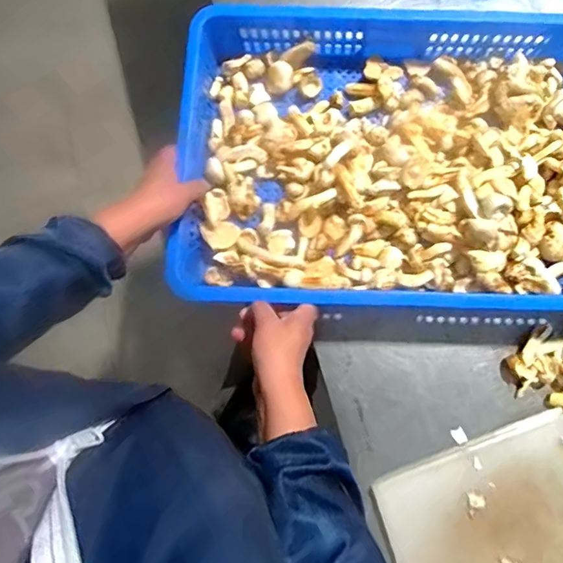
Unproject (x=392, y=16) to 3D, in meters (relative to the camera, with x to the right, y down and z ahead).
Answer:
(0.157, -0.376, 0.605)

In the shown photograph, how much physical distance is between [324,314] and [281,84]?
0.350 meters

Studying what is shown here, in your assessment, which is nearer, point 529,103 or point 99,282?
point 99,282

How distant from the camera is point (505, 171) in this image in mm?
626

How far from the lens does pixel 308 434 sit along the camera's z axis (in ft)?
1.467

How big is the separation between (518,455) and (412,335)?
0.199 m

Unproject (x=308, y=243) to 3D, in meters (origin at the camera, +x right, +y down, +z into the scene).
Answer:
(0.041, -0.057, 0.664)

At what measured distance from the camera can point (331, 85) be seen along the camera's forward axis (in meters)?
0.698

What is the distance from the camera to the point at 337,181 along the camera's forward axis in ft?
2.050

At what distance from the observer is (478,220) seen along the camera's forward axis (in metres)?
0.583

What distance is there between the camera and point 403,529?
615 millimetres

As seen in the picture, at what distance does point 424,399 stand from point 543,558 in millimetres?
228

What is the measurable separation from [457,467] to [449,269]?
0.836 ft

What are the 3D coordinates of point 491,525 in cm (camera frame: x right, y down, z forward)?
(26.8, 30.2, 61.4)

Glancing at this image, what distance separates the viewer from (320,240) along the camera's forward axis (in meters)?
0.653

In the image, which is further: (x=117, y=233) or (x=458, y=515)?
(x=458, y=515)

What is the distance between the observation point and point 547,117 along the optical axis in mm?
635

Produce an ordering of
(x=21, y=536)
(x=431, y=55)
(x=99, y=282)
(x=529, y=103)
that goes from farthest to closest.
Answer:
(x=431, y=55) > (x=529, y=103) > (x=99, y=282) > (x=21, y=536)

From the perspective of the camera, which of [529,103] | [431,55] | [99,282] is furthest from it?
[431,55]

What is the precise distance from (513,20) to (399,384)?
54.2 cm

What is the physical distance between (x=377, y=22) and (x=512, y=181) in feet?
0.993

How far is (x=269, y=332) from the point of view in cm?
51.4

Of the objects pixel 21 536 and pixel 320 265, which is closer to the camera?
pixel 21 536
